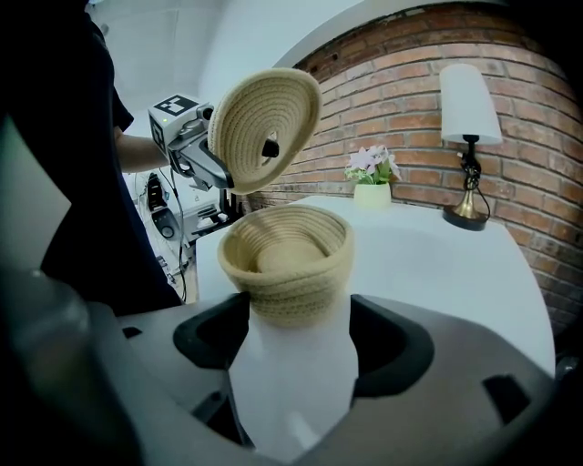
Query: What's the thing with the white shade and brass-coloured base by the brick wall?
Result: A table lamp.
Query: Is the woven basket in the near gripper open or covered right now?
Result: It's open, with nothing covering the top.
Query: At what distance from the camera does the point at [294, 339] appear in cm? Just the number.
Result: 13.0
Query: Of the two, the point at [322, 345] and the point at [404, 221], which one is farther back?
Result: point at [404, 221]
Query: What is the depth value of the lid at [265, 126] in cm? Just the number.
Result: 15.7
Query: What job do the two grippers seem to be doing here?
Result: They seem to be taking the lid off a woven basket or putting it back on.
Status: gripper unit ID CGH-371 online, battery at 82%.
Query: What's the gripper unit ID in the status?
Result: CGH-371
